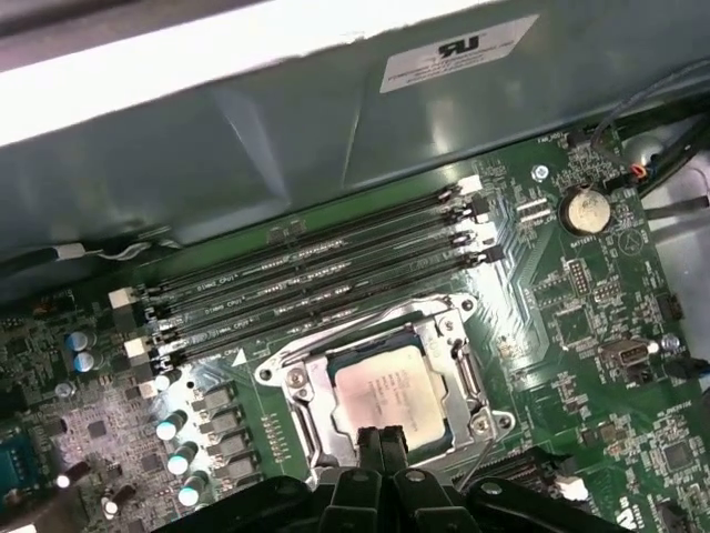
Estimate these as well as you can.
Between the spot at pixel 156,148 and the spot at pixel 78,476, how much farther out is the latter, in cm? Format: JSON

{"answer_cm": 9}

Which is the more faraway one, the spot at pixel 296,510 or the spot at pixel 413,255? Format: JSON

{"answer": "spot at pixel 413,255"}

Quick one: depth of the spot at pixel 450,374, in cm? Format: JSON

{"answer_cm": 19}

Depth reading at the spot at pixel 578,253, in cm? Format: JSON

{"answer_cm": 20}

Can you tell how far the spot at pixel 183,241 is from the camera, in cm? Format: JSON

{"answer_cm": 19}

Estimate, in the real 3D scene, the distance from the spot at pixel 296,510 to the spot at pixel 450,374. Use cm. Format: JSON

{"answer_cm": 11}

